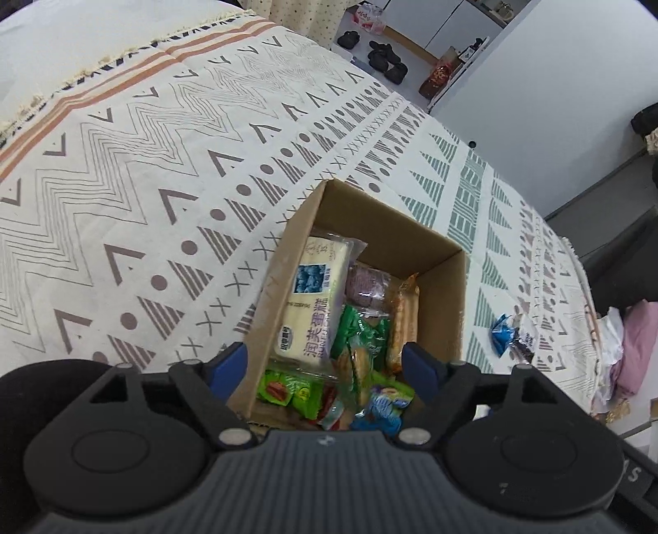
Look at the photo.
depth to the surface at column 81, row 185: 245mm
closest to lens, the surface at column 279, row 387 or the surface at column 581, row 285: the surface at column 279, row 387
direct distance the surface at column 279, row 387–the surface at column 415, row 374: 147mm
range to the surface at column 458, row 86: 1259mm
